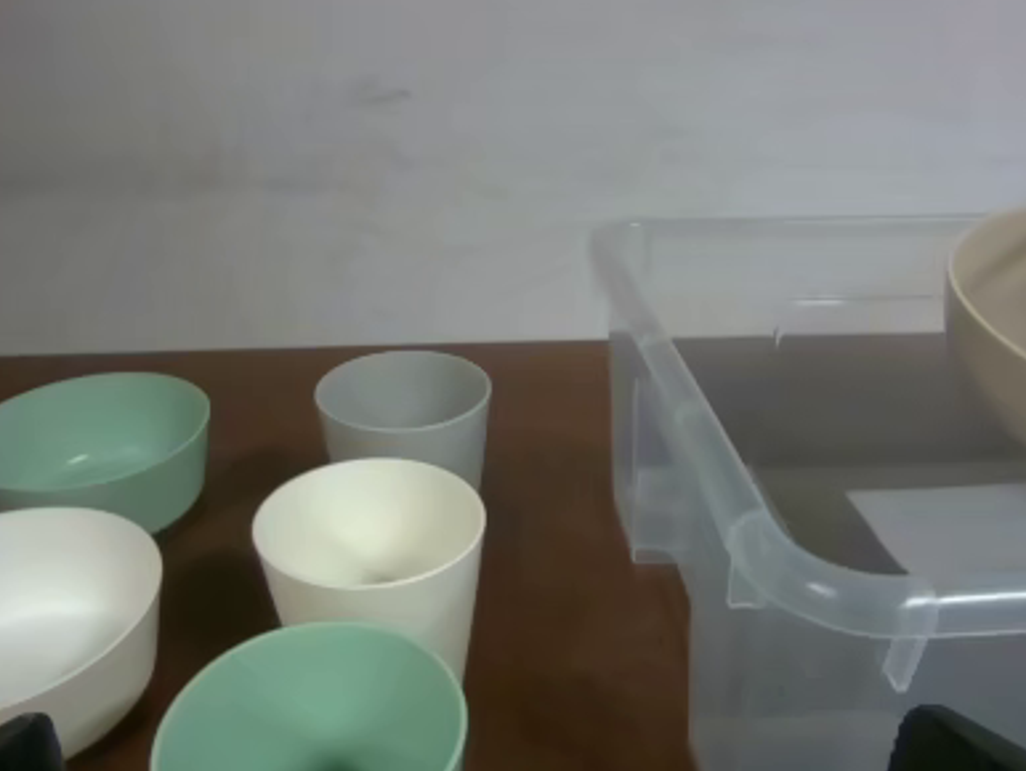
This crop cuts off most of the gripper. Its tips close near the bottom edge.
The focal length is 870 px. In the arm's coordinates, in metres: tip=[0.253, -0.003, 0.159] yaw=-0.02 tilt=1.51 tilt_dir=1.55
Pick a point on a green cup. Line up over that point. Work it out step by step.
Green cup: at (309, 769)
Where the gripper would land: below the picture
Offset right in the picture ≈ -0.056 m
Offset up in the picture ≈ 0.116 m
Picture right, in the arm's axes = (cos(yaw), sin(yaw)) = (cos(-0.02), sin(-0.02)) = (1.000, -0.020)
Picture up, in the arm's axes = (-sin(yaw), cos(yaw)) = (0.020, 1.000)
Move = offset right * picture right + offset up * picture up = -0.056 * (1.000, -0.020) + 0.116 * (0.020, 1.000) = (-0.054, 0.117) m
Goal = tip + move = (0.253, -0.003) + (-0.054, 0.117) = (0.199, 0.114) m
Length of the move = sqrt((-0.054)^2 + 0.117^2) = 0.129 m
Lined up before the move (within 0.02 m)? 0.129 >= 0.02, so no
